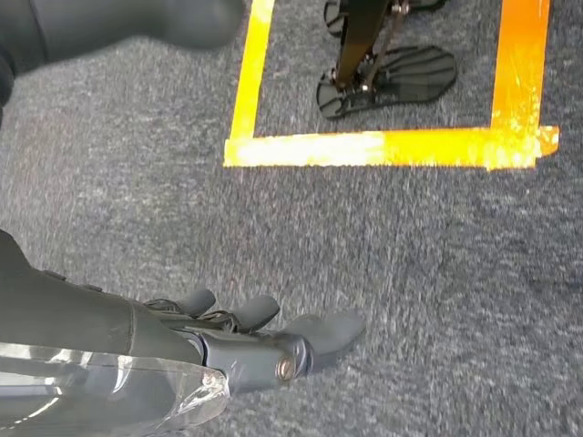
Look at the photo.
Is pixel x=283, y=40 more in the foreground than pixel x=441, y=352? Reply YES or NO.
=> NO
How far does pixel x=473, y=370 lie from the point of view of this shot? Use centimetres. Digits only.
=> 57.6
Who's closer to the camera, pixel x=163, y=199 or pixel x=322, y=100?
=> pixel x=322, y=100
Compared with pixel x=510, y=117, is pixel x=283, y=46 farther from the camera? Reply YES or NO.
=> YES
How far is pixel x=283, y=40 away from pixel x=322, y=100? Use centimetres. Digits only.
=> 19.7
